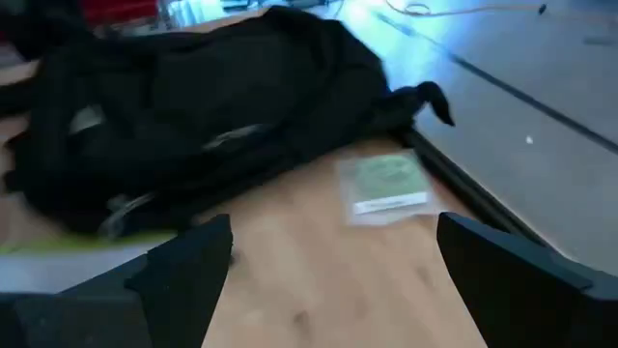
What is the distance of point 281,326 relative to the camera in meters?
0.258

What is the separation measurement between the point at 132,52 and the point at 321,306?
0.417 meters

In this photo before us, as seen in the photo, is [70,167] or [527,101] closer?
[70,167]

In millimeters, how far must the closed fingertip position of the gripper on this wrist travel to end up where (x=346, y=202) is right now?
232

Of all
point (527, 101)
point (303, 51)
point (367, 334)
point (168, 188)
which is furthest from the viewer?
point (527, 101)

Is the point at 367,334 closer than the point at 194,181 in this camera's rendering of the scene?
Yes

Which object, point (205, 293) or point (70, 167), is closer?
point (205, 293)

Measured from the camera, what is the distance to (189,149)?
0.319 metres

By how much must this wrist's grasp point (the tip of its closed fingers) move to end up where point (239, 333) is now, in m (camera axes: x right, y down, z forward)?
(-0.067, 0.111, 0.147)

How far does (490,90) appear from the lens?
6.328 feet

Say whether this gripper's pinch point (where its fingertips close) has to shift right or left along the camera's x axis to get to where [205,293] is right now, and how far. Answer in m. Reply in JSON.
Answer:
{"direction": "left", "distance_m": 0.038}

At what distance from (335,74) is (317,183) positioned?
13.9 centimetres

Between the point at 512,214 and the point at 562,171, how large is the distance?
5.143 feet

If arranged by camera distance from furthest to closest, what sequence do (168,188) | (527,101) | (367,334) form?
(527,101) > (168,188) > (367,334)

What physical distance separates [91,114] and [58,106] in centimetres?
3.0

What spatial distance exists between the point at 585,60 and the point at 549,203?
1.410m

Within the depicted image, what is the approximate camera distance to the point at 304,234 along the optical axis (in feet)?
1.035

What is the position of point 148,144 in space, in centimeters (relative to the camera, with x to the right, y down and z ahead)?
(-16.9, -3.2, 32.8)

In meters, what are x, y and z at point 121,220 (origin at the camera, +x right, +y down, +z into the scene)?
(-0.178, 0.043, 0.295)

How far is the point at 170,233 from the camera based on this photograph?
1.042ft

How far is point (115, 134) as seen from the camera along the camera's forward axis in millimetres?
336

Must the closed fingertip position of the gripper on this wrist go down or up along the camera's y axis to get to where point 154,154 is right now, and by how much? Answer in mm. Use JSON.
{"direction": "up", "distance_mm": 39}

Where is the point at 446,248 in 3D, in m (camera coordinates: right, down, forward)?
(0.045, 0.024, 0.101)

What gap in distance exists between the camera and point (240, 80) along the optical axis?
423mm

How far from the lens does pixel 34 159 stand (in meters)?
0.314

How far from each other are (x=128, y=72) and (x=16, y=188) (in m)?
0.197

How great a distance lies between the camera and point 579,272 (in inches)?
2.53
